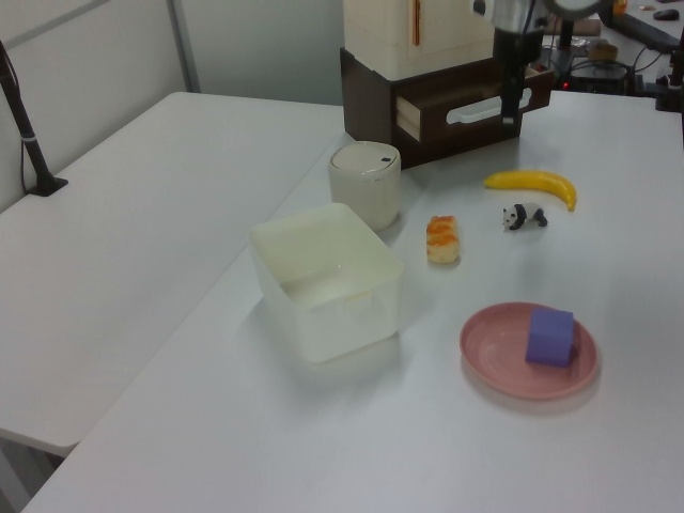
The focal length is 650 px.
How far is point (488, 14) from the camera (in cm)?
100.5
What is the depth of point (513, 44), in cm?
99.5
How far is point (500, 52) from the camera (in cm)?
101.6
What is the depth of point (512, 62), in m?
1.013
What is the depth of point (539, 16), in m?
0.961
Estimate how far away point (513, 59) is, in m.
1.009
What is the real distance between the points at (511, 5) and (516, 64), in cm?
9.3
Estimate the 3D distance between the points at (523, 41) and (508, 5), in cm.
6.0
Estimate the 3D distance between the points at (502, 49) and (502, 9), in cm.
6.4
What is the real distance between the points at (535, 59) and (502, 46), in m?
0.057
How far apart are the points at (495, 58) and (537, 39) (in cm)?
6.9
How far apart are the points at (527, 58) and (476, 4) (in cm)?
12.1
